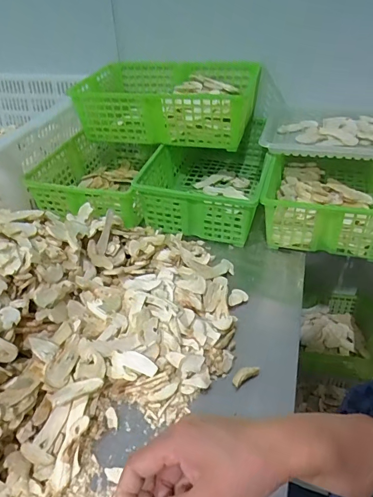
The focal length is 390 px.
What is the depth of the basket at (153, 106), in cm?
82.1
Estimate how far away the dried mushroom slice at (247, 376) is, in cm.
48.3
